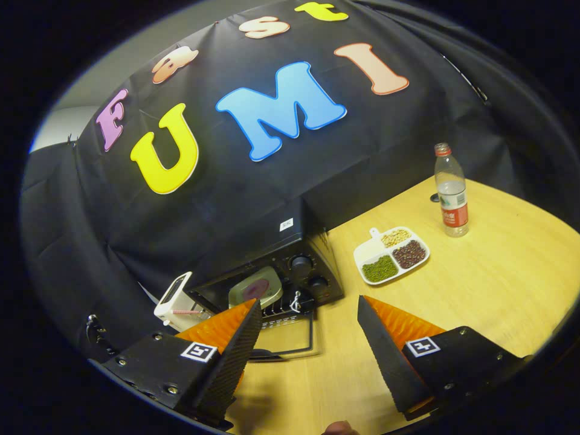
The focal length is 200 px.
**Question:** I want to know how far the point at x=205, y=124 is from the camera. [centimetres]
**Answer:** 58.1 cm

**Question:** Tell me how far into the scene the point at x=168, y=132 sits, measured from the camera. [centimetres]
**Answer:** 57.3 cm

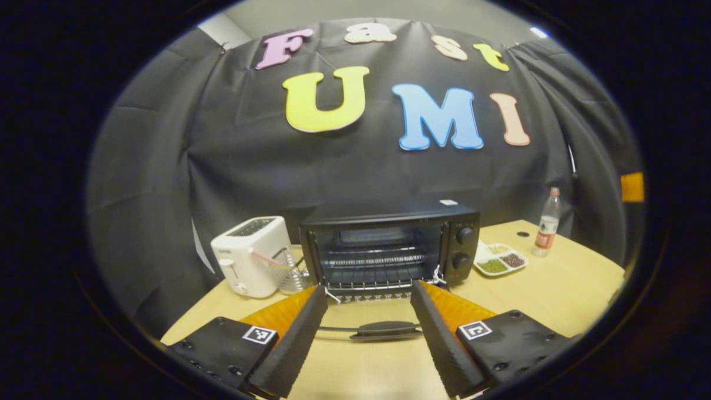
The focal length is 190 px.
**Question:** I want to know how far the point at x=359, y=134 is from the camera. [centimetres]
**Answer:** 63.2 cm

**Question:** Tell me how far into the scene the point at x=372, y=175 sits, measured from the camera. [centimetres]
**Answer:** 66.2 cm

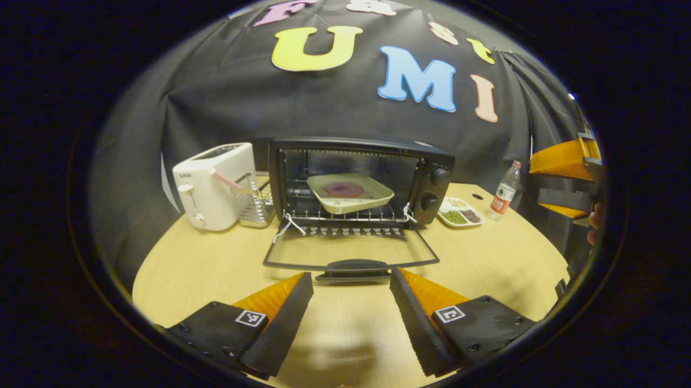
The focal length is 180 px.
**Question:** I want to know how far the point at x=257, y=224 is from the camera. [centimetres]
**Answer:** 34.3 cm

**Question:** Tell me how far into the scene the point at x=337, y=267 sits, measured from the camera. [centimetres]
**Answer:** 22.9 cm

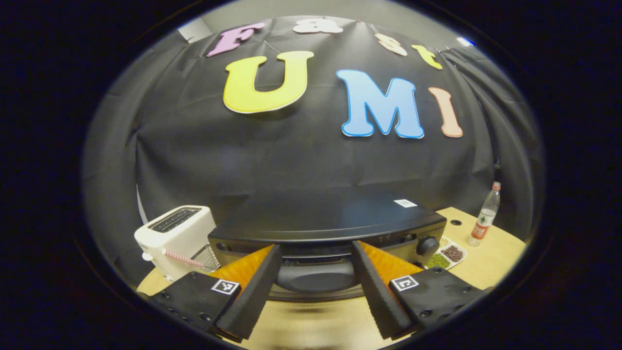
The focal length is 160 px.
**Question:** I want to know how far the point at x=357, y=73 is from the camera. [centimetres]
**Answer:** 46.1 cm

**Question:** Tell me how far into the scene the point at x=189, y=175 sits, measured from the camera. [centimetres]
**Answer:** 43.5 cm

